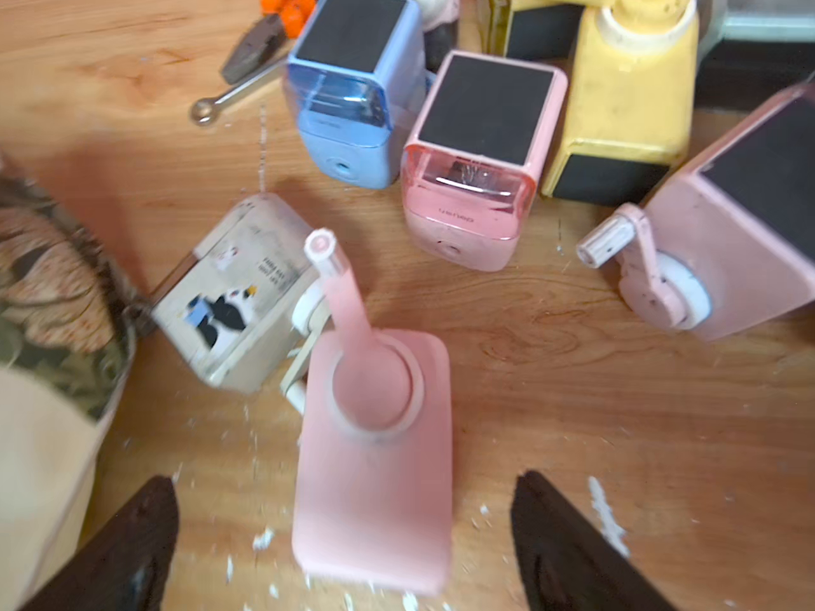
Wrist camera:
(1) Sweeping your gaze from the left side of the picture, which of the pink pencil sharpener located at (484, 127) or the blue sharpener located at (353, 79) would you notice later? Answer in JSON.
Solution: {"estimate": "the pink pencil sharpener"}
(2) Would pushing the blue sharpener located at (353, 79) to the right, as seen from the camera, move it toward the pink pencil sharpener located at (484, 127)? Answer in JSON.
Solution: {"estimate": "yes"}
